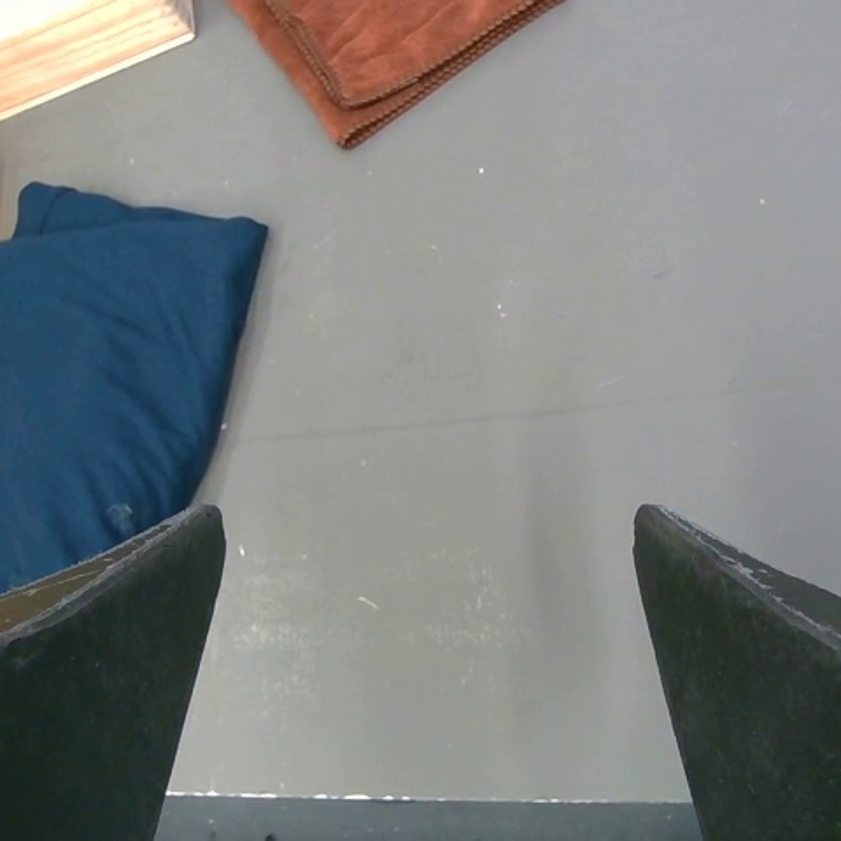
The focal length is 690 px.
Prompt: The blue cloth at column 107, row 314 closer than 50 centimetres to the fingertips? (yes/no)
Response: Yes

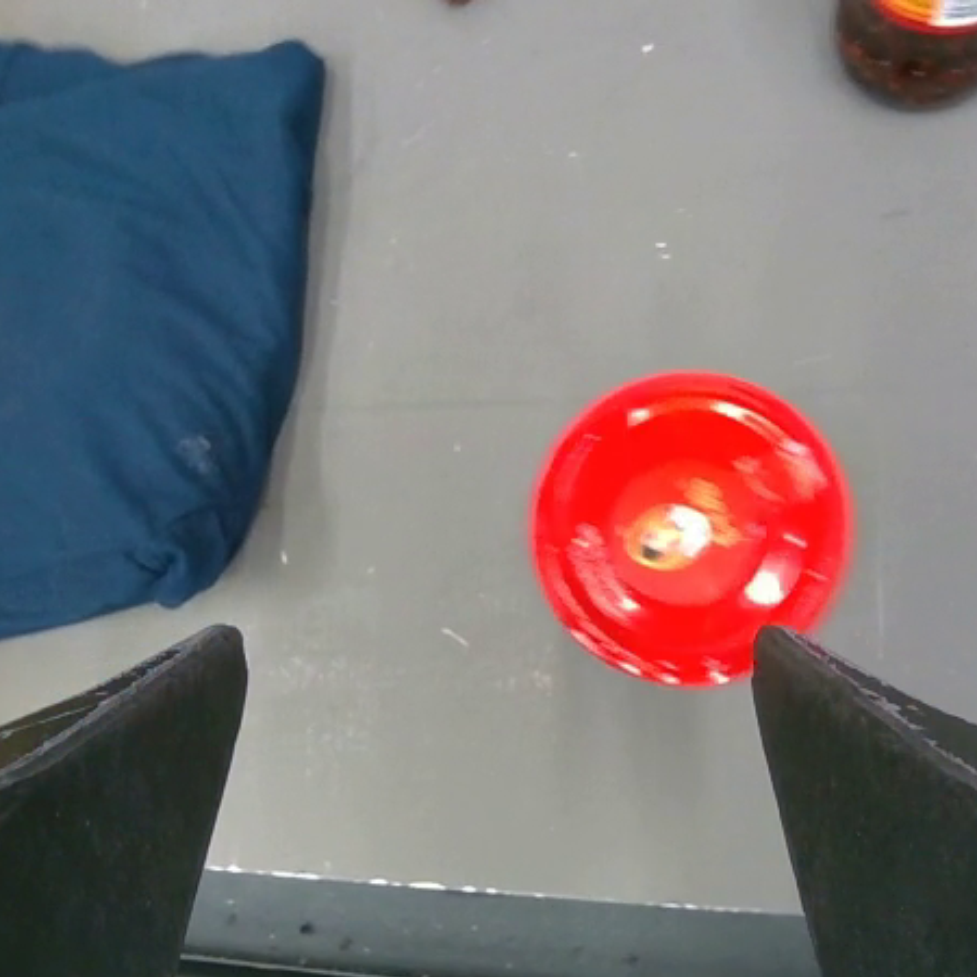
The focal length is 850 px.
Prompt: The jar closer than 19 centimetres to the fingertips? (yes/no)
Response: No

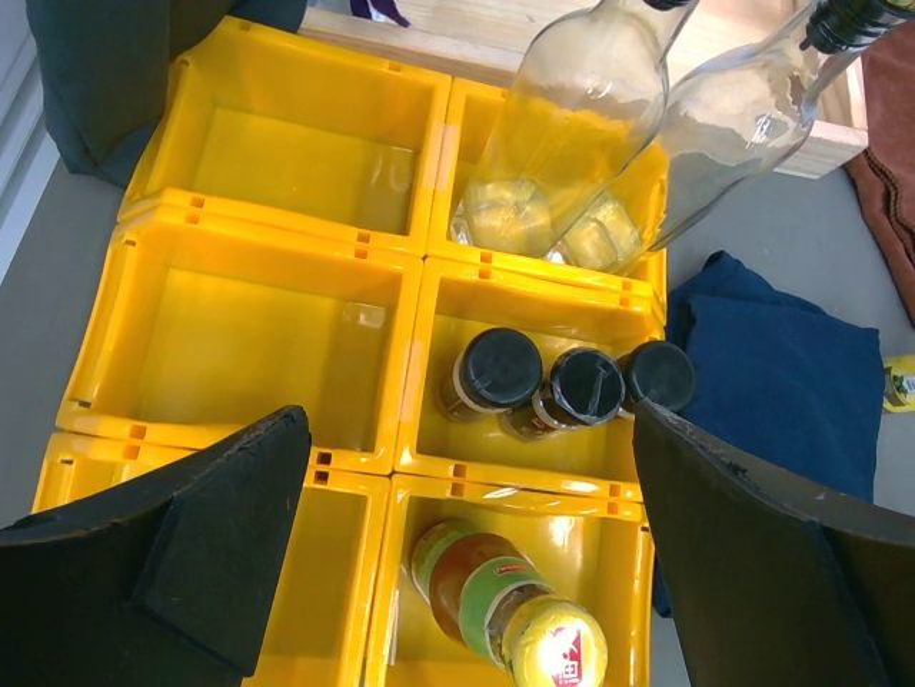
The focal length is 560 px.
Prompt: The dark bottle at column 579, row 397 closer than 27 centimetres to the fingertips? (yes/no)
Response: Yes

